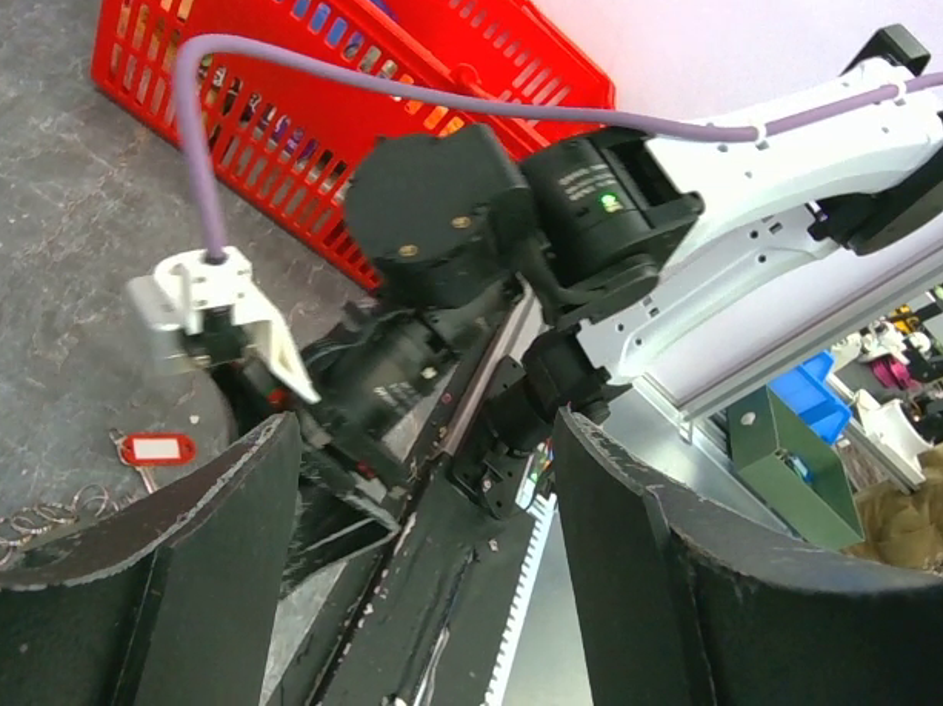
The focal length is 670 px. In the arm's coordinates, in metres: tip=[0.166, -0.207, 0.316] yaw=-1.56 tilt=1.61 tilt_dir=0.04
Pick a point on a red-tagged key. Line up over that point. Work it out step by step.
Red-tagged key: at (143, 448)
Spot straight below the gripper: below the picture
Offset right in the picture: about -0.016 m
Offset up in the picture: about 0.154 m
Picture right, in the arm's axes = (cos(yaw), sin(yaw)) = (cos(-1.56), sin(-1.56)) = (0.011, -1.000)
Picture up, in the arm's axes = (-sin(yaw), cos(yaw)) = (1.000, 0.011)
Move = offset right * picture right + offset up * picture up = -0.016 * (0.011, -1.000) + 0.154 * (1.000, 0.011) = (0.154, 0.018) m
New position = tip + move = (0.166, -0.207) + (0.154, 0.018) = (0.320, -0.189) m
Distance to move = sqrt(0.154^2 + 0.018^2) = 0.155 m
Lined up before the move (within 0.02 m)? 0.155 >= 0.02, so no
